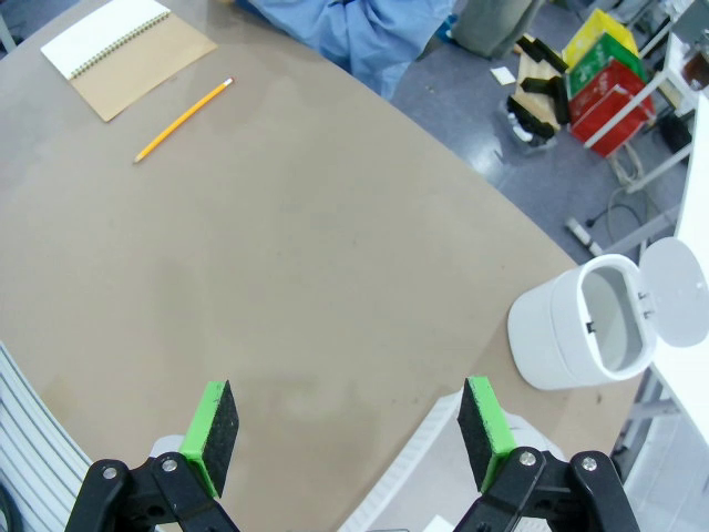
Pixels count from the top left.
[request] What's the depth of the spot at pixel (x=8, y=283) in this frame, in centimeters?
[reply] 36.6
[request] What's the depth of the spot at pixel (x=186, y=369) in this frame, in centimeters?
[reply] 39.0
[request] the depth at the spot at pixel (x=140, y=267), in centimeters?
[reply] 41.1
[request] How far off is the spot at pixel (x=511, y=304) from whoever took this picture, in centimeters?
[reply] 48.9
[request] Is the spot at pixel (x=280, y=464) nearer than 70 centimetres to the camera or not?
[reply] yes
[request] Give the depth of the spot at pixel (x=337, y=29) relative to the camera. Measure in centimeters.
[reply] 52.2
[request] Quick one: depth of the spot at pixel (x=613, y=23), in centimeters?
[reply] 173.3
